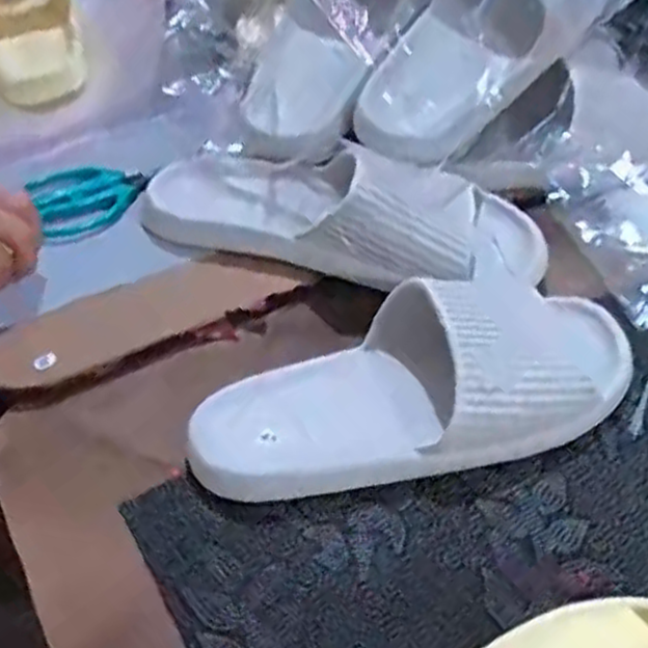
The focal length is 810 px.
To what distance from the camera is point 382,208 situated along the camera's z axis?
21.26 inches

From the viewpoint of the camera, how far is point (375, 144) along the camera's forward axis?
0.612m

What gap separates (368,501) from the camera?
44.4 centimetres

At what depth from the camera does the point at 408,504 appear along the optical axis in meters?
0.443

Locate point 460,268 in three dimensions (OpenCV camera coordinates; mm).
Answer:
(92, -36, 566)

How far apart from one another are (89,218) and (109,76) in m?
0.156

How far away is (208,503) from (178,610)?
0.215ft

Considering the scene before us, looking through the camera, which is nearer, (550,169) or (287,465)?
(287,465)

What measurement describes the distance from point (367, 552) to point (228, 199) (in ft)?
1.028

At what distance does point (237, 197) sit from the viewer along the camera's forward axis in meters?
0.628

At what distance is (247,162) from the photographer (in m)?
0.647

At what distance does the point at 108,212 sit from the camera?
0.636m

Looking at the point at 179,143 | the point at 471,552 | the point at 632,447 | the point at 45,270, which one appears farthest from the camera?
the point at 179,143

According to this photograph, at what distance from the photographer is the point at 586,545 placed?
0.433m

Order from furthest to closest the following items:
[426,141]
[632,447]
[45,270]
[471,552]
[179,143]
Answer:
[179,143]
[426,141]
[45,270]
[632,447]
[471,552]

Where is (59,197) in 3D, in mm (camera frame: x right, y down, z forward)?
(-206, -98, 625)

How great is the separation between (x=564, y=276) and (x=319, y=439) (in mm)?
233

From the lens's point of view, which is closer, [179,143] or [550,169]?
[550,169]

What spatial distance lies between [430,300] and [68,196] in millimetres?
316

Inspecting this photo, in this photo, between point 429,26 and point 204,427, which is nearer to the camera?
point 204,427

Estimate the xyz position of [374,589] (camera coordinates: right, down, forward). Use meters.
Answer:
(0.026, 0.137, 0.410)

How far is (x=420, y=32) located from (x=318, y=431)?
34.4 cm

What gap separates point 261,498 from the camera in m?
0.443
